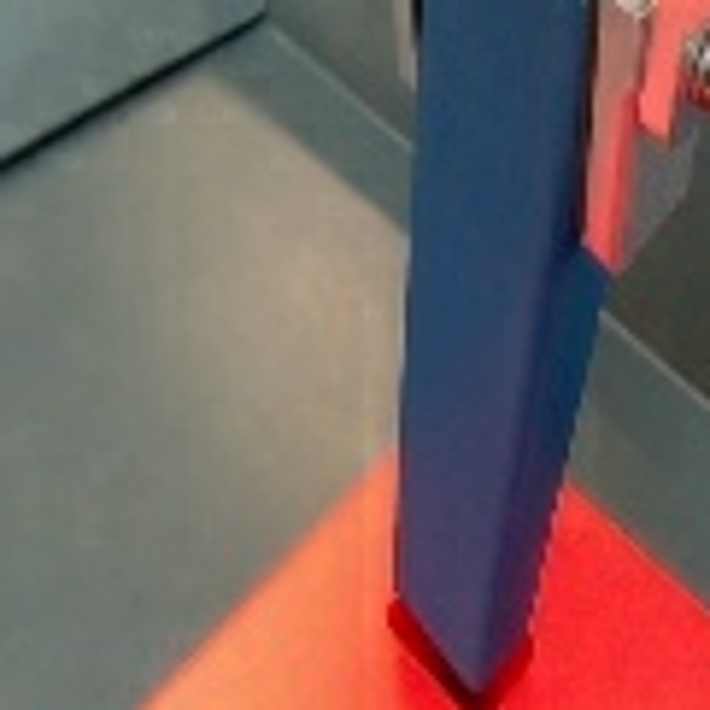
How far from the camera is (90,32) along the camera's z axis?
45.3 centimetres

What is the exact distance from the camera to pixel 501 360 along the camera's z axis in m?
0.157

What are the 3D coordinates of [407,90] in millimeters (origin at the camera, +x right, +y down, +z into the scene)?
(25, -91, 421)

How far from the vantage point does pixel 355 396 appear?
352mm

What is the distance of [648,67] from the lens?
112 mm

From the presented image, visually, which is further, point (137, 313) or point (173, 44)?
point (173, 44)

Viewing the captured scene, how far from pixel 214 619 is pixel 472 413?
0.526ft

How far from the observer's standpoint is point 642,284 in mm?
349

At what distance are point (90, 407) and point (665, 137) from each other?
0.281 m

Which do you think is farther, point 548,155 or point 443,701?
point 443,701

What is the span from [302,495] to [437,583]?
0.125m

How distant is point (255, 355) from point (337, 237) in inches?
2.33

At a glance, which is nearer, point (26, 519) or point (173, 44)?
point (26, 519)

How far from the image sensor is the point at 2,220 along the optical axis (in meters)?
0.417

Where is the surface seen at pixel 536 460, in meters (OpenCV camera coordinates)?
(0.035, 0.015, 0.174)

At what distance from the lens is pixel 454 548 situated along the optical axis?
197 millimetres

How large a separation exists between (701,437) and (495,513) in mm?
181

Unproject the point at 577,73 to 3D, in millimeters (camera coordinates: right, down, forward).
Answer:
(30, -28, 119)

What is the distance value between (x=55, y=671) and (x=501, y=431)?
0.190 m

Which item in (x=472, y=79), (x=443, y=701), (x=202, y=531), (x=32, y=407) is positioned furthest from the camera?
(x=32, y=407)

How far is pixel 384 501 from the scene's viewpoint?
26.5 centimetres

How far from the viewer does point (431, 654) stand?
23.6 centimetres

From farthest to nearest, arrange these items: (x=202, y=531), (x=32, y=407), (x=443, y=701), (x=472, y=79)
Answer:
1. (x=32, y=407)
2. (x=202, y=531)
3. (x=443, y=701)
4. (x=472, y=79)
